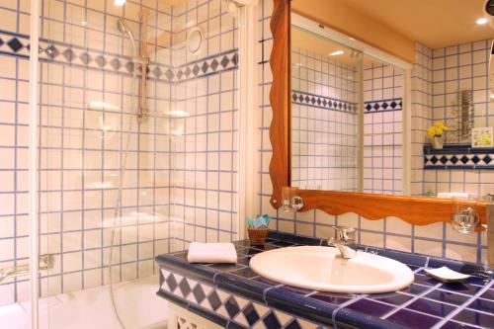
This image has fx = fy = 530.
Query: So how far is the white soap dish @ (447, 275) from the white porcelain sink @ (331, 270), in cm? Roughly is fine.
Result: 34
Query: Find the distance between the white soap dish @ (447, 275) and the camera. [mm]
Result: 1440
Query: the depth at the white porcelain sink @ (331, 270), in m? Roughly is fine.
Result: 1.63
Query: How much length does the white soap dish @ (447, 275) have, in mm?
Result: 125
